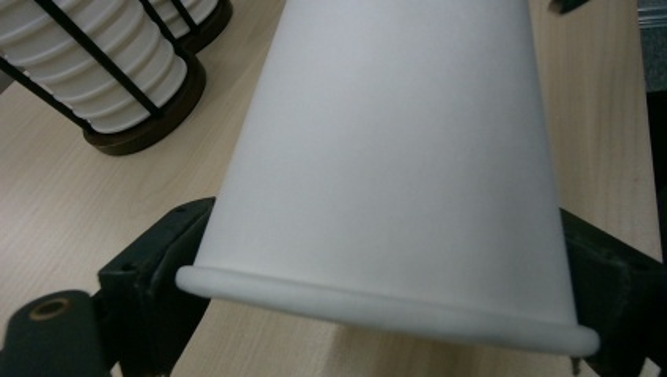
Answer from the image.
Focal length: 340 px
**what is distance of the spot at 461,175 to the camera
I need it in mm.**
54 millimeters.

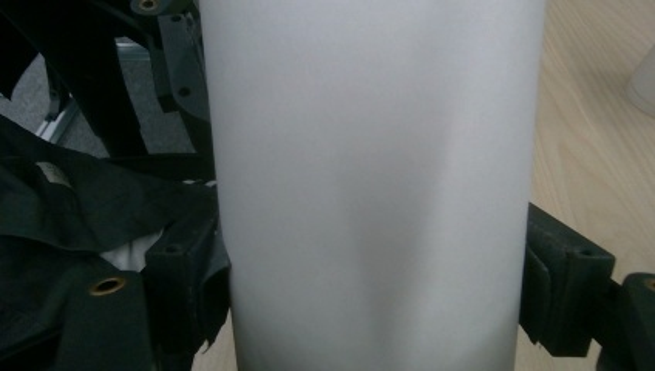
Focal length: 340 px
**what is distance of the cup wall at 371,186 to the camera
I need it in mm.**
54 millimeters.

